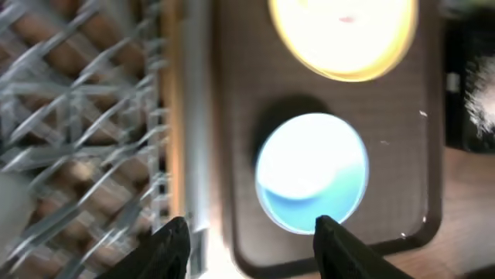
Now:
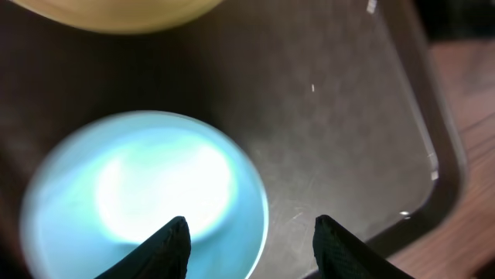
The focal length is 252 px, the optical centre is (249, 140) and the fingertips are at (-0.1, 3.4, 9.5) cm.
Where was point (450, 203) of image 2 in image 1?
[431, 237]
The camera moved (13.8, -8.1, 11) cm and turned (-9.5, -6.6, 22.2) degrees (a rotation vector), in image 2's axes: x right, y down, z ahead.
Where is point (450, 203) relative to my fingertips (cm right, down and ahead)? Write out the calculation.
Match in image 1: (431, 237)
Lens distortion: small
Without the rotation = (431, 237) rotated by (9.5, 6.6, -22.2) degrees = (491, 114)
Parallax in y = 114 − 203 = -89 px
Pixels from centre = 114 − 140 = -26 px
Depth = (focal length × move down − pixels from centre × move ahead) / parallax = (252 × (-8.1) − (-26) × 11) / (-89) = (-2041.2 − (-286)) / (-89) = -1755.2 / (-89) = 19.7 cm
Right of the camera ≈ 16.0 cm
Down from the camera ≈ 5.0 cm
Offset = (right, down, depth) − fingertips = (16.0, 5.0, 19.7) − (-0.1, 3.4, 9.5) = (16.1, 1.6, 10.2) cm
Between the fingers? no
